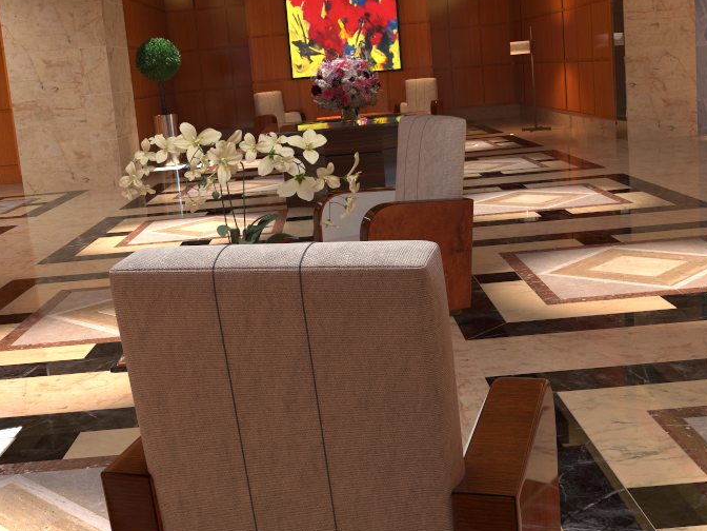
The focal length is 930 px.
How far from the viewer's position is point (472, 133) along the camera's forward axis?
15.6 metres

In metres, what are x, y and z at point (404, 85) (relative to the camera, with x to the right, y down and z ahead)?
(0.91, -3.21, 16.59)

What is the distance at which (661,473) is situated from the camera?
276 cm

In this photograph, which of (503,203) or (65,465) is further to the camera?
(503,203)

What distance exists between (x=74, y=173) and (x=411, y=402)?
11.4m

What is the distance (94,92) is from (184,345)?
1106cm

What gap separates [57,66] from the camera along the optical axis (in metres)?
11.8

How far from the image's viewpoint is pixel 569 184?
8.69 m

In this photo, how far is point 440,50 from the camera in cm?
1863

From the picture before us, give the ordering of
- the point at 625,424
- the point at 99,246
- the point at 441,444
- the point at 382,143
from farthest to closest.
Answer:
1. the point at 382,143
2. the point at 99,246
3. the point at 625,424
4. the point at 441,444

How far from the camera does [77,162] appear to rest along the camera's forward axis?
12.0m

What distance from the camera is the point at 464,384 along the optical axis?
3633mm

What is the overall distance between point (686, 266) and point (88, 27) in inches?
349

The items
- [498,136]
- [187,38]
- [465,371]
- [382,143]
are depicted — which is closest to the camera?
[465,371]

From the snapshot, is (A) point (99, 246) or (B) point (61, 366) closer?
(B) point (61, 366)

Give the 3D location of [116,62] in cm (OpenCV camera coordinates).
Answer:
(-317, -270, 1227)

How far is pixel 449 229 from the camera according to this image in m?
4.45

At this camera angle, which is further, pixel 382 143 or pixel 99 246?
pixel 382 143

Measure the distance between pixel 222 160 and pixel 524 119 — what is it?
15.6m

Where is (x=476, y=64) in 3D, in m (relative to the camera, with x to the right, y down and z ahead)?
(2.47, -4.05, 18.70)

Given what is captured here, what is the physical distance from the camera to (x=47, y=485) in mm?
3013

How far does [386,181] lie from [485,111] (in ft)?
36.2

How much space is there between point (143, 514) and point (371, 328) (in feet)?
1.92
